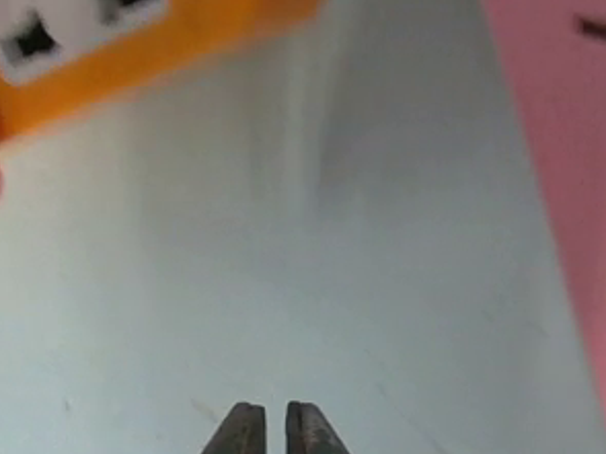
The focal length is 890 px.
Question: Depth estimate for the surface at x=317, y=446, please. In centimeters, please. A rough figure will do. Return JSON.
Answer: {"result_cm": 12}

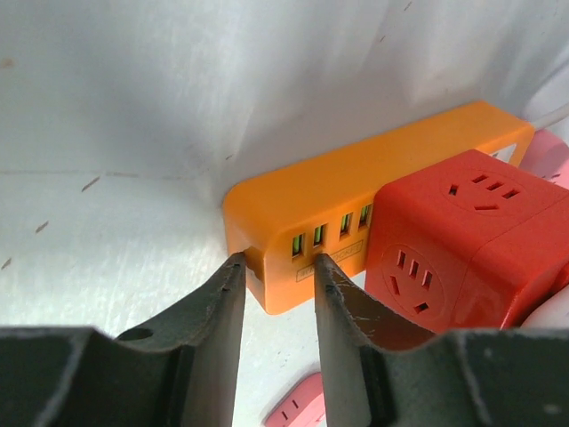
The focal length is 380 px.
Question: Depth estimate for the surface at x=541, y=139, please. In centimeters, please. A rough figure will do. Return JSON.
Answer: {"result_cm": 23}

